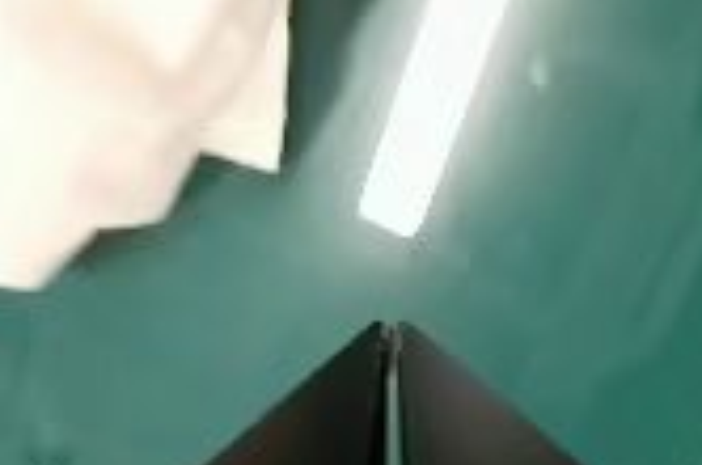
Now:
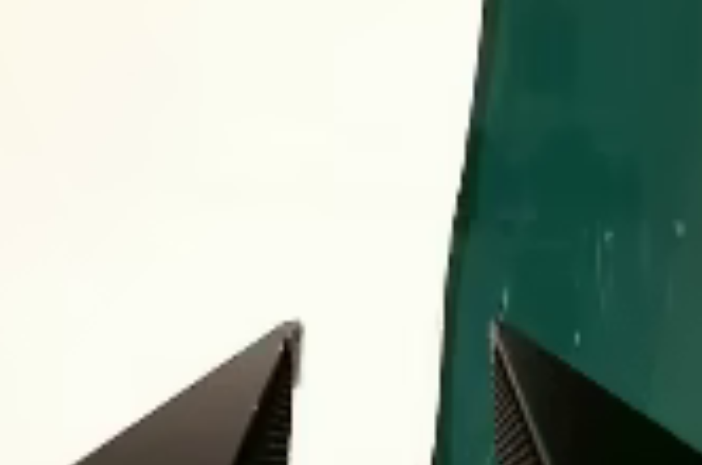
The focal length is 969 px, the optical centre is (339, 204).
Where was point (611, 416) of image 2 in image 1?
on the gripper
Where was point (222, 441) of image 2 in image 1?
on the gripper
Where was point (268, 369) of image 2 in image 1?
on the gripper
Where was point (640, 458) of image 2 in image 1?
on the gripper
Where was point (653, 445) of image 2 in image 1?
on the gripper
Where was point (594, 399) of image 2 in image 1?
on the gripper
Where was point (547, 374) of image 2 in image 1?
on the gripper
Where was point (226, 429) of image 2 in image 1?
on the gripper
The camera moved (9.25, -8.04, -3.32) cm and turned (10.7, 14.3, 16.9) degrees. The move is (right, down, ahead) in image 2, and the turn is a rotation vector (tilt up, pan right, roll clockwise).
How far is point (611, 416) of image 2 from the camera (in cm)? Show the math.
Same point in image 1: it moves with the camera, so can't triangulate
Estimated depth ≈ 12.5 cm
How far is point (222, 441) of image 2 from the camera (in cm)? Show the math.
Same point in image 1: it moves with the camera, so can't triangulate
Estimated depth ≈ 12.1 cm
